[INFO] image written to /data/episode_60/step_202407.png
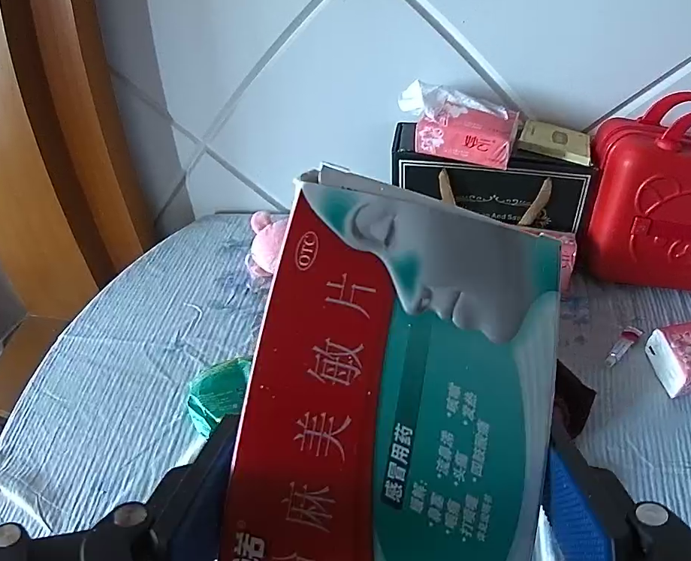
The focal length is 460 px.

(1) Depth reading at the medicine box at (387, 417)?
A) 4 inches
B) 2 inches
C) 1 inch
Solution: A
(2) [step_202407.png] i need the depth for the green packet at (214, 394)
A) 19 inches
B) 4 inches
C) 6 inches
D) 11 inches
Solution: A
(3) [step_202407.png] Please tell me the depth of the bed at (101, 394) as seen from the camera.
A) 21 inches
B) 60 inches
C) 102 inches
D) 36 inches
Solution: A
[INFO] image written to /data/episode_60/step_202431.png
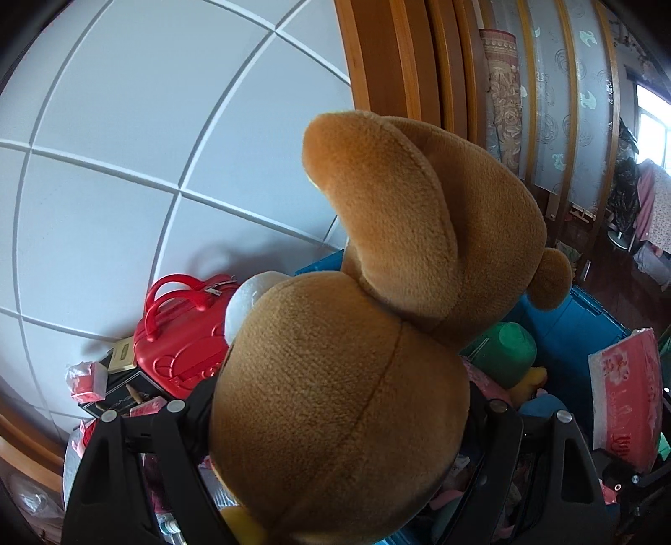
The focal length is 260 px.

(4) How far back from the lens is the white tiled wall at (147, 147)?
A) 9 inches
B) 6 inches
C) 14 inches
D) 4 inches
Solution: C
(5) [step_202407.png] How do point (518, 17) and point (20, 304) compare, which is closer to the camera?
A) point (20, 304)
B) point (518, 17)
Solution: B
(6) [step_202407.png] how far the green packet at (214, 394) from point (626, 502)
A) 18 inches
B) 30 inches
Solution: A
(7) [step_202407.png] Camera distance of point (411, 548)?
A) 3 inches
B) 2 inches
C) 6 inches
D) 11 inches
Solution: A
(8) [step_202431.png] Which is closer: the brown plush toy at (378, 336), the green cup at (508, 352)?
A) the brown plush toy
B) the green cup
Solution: A
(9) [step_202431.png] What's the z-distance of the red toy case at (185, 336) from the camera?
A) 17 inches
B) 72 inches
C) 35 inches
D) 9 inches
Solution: A
